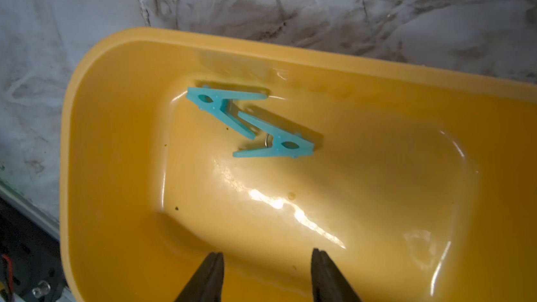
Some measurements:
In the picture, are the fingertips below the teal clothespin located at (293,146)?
Yes.
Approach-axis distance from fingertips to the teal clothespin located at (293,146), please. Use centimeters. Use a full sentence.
In the pointing direction, the distance still to close between the jaws and the teal clothespin located at (293,146) is 6.8 centimeters.
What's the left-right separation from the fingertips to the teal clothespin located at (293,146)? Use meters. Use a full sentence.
The lateral offset of the teal clothespin located at (293,146) from the gripper fingertips is 0.016 meters to the right.
